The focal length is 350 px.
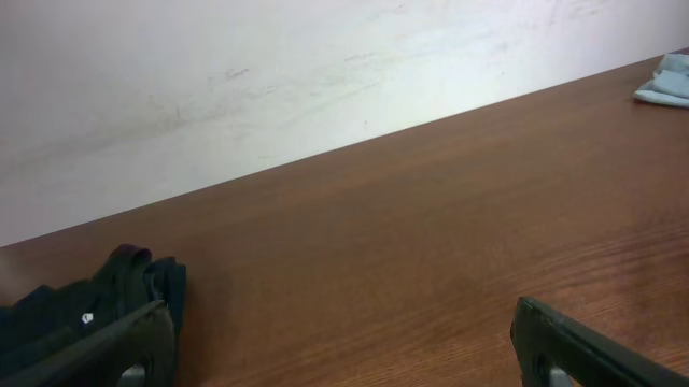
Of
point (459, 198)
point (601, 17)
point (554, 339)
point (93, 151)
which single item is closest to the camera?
point (554, 339)

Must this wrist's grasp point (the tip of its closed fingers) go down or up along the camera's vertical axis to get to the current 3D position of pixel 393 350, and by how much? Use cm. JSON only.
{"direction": "down", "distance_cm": 9.0}

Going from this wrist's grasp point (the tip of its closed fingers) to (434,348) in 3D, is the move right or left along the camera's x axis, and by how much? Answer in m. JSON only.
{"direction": "right", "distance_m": 0.069}

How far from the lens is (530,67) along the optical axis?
0.630 meters

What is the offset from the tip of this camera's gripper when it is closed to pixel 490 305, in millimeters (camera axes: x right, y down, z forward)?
(121, 59, 194)

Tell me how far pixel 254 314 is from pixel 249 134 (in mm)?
341

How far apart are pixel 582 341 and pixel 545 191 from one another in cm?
37.7

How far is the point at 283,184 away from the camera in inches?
22.26

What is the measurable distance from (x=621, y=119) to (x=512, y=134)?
5.77 inches

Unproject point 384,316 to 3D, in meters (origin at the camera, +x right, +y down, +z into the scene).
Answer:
(0.034, 0.107, 0.305)

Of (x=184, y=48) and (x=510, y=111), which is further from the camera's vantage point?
(x=510, y=111)

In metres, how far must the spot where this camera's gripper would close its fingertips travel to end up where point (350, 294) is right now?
0.249

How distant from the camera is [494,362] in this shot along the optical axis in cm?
24.9

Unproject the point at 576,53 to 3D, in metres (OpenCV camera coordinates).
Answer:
(0.422, -0.259, 0.634)

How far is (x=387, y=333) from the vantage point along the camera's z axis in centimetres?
29.0

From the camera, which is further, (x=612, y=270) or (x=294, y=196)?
(x=294, y=196)

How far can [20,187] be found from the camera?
564 millimetres

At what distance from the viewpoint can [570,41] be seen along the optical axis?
2.039 ft

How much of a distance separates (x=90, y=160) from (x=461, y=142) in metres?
0.598

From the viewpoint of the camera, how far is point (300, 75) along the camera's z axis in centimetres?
56.4

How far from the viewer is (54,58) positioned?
49.1 centimetres

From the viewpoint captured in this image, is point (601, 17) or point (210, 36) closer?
point (210, 36)

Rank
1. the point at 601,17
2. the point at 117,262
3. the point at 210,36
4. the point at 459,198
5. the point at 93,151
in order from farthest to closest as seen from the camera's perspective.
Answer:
1. the point at 601,17
2. the point at 93,151
3. the point at 210,36
4. the point at 459,198
5. the point at 117,262

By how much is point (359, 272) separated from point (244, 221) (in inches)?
8.31

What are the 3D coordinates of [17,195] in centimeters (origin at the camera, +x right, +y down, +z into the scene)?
(-53.9, 0.2, 56.8)

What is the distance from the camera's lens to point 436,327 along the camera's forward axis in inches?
11.19

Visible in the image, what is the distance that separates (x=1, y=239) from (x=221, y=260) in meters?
0.472
